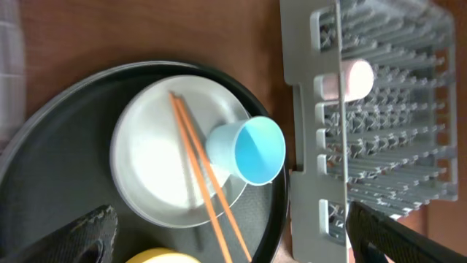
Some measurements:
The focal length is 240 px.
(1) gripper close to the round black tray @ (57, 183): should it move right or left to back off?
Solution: Right
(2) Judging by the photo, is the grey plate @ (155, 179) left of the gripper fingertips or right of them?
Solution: Left
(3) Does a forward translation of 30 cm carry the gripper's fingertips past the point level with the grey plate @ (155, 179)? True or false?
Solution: True
